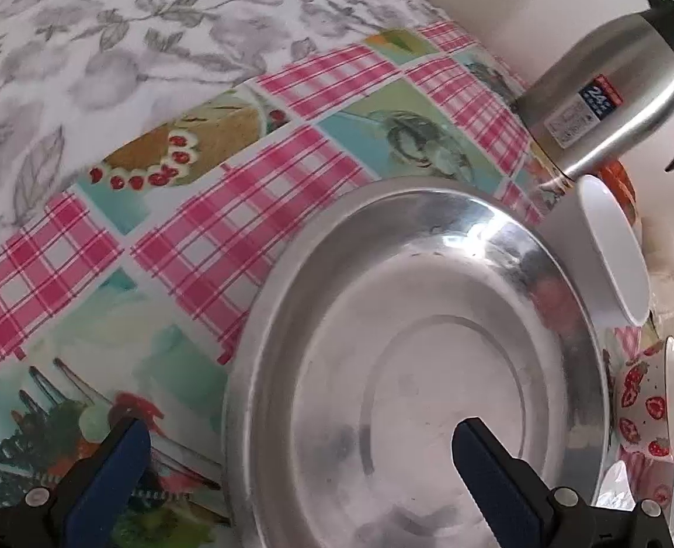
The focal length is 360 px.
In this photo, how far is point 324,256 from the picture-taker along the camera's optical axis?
0.136 metres

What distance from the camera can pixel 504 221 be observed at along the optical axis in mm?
187

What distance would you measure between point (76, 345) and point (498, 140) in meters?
0.335

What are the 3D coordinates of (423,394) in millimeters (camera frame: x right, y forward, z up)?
(42, 159, -55)

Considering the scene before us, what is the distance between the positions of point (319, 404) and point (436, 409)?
0.199ft

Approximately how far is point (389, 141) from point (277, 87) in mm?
78

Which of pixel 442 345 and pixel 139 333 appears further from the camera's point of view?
pixel 442 345

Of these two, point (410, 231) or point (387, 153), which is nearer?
point (410, 231)

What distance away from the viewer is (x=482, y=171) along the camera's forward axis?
0.823 feet

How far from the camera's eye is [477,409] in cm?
16.9

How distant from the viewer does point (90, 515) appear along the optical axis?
0.052 meters

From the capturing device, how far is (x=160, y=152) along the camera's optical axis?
6.00 inches

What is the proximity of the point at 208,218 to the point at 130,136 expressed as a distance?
0.215ft

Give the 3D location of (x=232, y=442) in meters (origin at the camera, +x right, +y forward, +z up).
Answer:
(-0.029, 0.090, -0.047)

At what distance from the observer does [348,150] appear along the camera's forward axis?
0.199 meters

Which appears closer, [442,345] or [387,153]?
[442,345]

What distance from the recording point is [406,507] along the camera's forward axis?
0.134 metres
